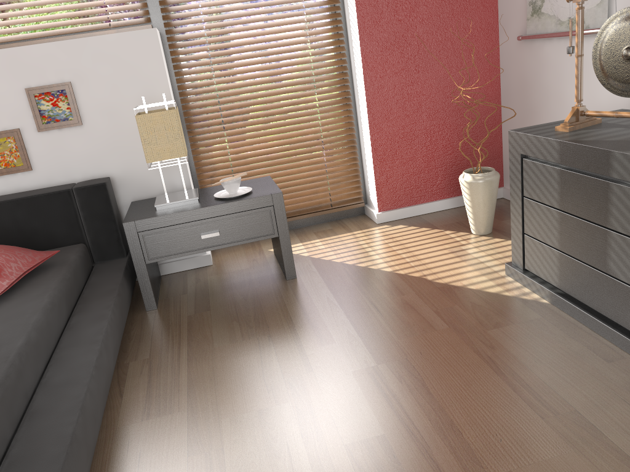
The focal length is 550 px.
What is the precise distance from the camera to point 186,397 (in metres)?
1.77

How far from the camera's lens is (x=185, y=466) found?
1469mm

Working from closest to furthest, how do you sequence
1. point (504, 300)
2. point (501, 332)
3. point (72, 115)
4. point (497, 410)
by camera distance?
1. point (497, 410)
2. point (501, 332)
3. point (504, 300)
4. point (72, 115)

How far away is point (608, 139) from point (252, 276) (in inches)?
64.6

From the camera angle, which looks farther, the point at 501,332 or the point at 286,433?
the point at 501,332

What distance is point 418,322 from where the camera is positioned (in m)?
2.02

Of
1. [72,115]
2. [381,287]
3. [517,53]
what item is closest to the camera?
[381,287]

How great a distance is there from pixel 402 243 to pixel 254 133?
1.03m

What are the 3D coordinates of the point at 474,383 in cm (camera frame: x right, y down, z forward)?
(48, 44, 163)

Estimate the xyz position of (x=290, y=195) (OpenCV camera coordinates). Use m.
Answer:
(-0.15, -0.24, 3.21)

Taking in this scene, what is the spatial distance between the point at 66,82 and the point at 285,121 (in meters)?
1.13

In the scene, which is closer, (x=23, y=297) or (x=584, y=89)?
(x=23, y=297)

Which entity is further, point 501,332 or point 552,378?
point 501,332

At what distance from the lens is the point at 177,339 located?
2163mm

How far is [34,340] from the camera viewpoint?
1673 mm

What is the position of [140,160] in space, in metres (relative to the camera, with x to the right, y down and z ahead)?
(-0.86, -0.37, 2.70)

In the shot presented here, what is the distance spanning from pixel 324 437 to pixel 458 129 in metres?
2.15

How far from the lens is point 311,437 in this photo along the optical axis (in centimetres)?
150

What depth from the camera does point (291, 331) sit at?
2.09 metres

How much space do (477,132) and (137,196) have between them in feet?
6.29

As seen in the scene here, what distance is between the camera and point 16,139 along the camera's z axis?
99.9 inches

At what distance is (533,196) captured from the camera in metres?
2.01

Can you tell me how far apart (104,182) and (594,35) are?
2.25m
